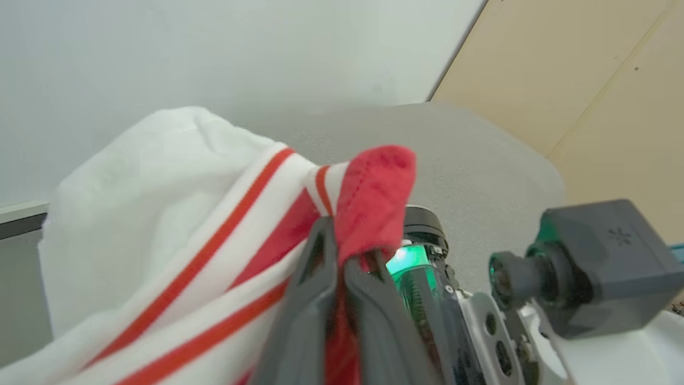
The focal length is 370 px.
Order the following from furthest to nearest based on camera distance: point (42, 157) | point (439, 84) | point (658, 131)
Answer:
point (439, 84)
point (658, 131)
point (42, 157)

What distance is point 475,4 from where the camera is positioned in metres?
1.490

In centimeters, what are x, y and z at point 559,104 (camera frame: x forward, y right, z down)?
(141.6, 83.9, -33.9)

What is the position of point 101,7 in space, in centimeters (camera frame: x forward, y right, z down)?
(53.2, -36.4, -28.1)

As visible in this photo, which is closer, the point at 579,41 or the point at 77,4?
the point at 77,4

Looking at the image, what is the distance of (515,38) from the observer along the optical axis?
1.444m

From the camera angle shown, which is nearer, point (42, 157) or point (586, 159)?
point (42, 157)

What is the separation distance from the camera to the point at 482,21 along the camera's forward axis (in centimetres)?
149.0

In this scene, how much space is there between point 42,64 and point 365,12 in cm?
77.8

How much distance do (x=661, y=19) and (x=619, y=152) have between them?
445 mm

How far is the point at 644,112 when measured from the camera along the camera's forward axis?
111.9cm

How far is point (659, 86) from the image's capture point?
116.3cm

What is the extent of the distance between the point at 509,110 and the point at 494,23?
1.142 feet

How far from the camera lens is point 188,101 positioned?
0.753m

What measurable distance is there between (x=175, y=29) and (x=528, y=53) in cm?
131.5

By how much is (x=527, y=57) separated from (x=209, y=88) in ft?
4.088

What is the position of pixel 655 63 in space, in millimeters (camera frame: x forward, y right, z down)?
(1131, 979, -405)

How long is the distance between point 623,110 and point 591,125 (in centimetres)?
17.5

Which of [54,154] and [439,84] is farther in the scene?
[439,84]

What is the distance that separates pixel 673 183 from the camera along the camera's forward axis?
1217 millimetres

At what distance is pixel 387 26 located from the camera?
113.7 cm

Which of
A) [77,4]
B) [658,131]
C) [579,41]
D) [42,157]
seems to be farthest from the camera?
[579,41]

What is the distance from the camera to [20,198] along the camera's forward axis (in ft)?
1.966
